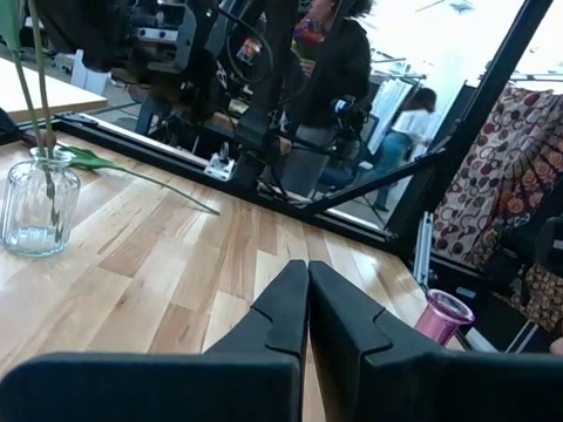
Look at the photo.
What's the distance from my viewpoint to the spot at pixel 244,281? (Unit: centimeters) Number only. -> 48
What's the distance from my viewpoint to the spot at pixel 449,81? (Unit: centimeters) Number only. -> 458
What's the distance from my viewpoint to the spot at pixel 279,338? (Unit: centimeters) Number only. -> 6
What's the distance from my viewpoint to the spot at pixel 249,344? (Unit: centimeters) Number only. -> 6
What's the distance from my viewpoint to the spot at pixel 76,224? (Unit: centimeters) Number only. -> 45
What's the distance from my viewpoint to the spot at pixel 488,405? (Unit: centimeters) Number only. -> 4
